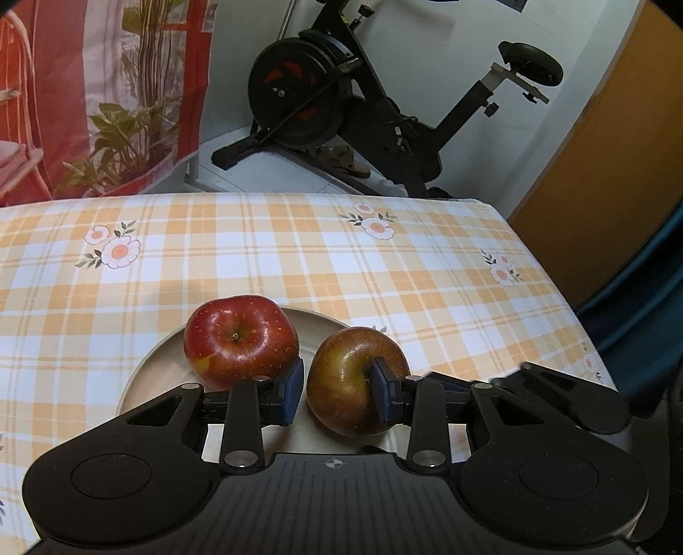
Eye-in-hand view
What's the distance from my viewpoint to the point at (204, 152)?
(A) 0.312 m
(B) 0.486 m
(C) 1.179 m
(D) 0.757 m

C

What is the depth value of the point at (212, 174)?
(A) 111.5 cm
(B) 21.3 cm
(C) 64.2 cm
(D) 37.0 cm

A

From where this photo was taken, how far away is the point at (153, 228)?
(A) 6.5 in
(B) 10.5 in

B

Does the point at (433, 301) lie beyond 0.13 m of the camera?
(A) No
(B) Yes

B

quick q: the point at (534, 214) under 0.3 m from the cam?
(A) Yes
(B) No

B

